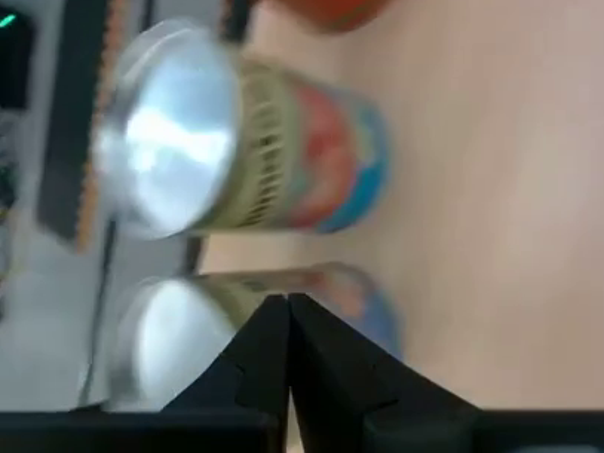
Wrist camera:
- deeper object, the surface at (263, 334) vs the surface at (404, 346): the surface at (404, 346)
- spatial distance the surface at (575, 110) to the surface at (395, 98): 6.7 cm
- the surface at (76, 294) camera depth: 192.8 cm
- front-most of the surface at (575, 110), the surface at (395, 98): the surface at (575, 110)
